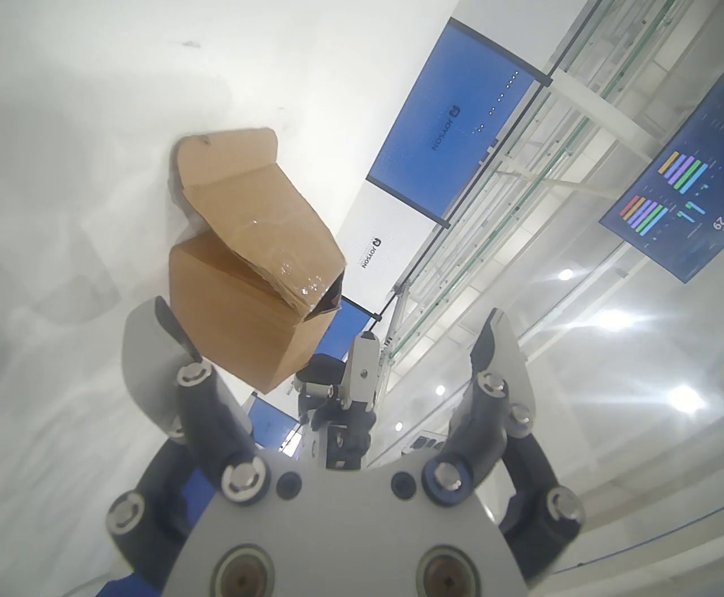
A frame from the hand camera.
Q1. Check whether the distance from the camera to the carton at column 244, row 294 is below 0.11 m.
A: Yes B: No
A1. B: No

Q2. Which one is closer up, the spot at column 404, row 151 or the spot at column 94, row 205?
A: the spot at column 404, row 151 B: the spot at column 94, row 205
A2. B: the spot at column 94, row 205

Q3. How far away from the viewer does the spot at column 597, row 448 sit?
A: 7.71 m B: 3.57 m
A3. B: 3.57 m

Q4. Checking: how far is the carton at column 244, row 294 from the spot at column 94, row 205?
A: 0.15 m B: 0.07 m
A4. B: 0.07 m

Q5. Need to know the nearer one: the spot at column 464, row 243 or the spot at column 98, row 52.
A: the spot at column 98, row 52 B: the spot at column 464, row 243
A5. A: the spot at column 98, row 52

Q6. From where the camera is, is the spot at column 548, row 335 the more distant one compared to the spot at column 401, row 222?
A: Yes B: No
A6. A: Yes

